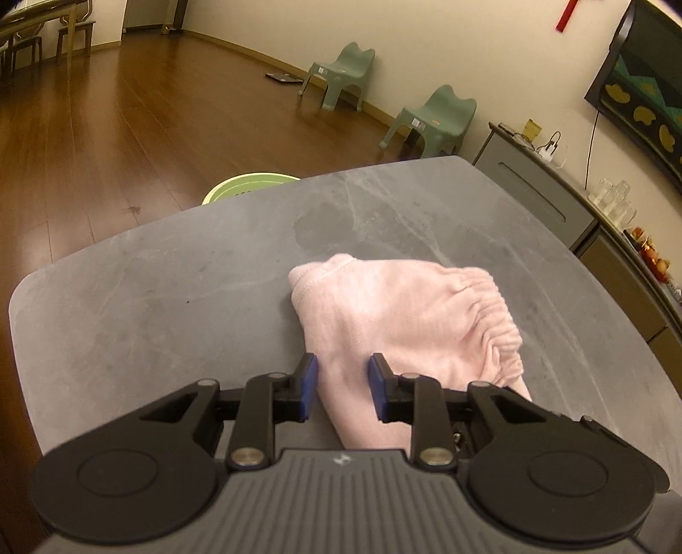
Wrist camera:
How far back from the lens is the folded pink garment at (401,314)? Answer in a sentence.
The image puts the folded pink garment at (401,314) at a depth of 18.1 cm.
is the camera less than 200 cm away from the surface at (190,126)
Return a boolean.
true
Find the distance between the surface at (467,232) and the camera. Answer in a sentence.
The surface at (467,232) appears at a camera distance of 36.8 cm.
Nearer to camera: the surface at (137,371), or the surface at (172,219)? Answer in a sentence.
Depth-wise, of the surface at (137,371) and the surface at (172,219), the nearer is the surface at (137,371).
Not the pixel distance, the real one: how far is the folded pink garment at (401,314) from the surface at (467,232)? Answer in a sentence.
The actual distance between the folded pink garment at (401,314) and the surface at (467,232) is close to 23.9 cm.
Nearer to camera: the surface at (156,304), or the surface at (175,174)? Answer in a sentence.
Checking the surface at (156,304) against the surface at (175,174), the one with less depth is the surface at (156,304).
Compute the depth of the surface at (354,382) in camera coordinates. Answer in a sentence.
The image puts the surface at (354,382) at a depth of 15.8 cm.
